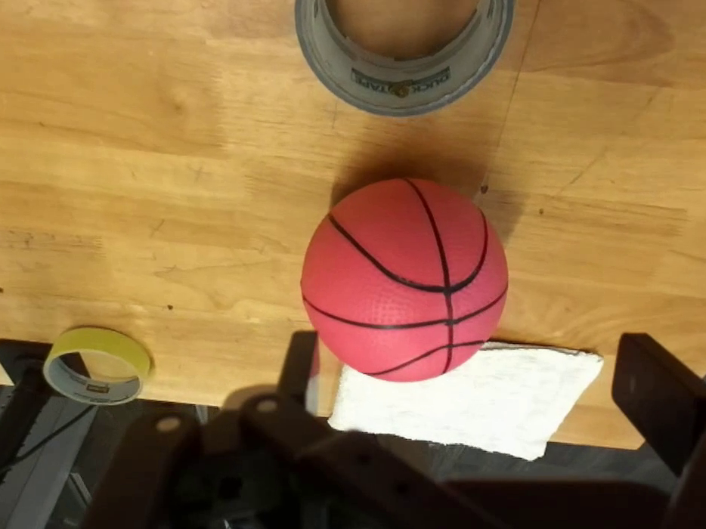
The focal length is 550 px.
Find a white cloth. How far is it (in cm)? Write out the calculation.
Pixel: (494, 406)
Edge pixels: (340, 376), (571, 408)
Apparent span = √((571 − 340)² + (408 − 376)²) = 233 px
Actual span ≈ 21.3 cm
Distance = focal length × actual span ÷ apparent span = 550 × 21.3 ÷ 233 = 50.3 cm
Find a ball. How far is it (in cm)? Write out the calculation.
Pixel: (404, 270)
Edge pixels: (333, 351), (476, 207)
Apparent span = √((476 − 333)² + (351 − 207)²) = 203 px
Actual span ≈ 11.0 cm
Distance = focal length × actual span ÷ apparent span = 550 × 11.0 ÷ 203 = 29.8 cm
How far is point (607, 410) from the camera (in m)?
0.522
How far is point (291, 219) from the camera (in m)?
0.380
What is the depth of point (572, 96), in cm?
30.4
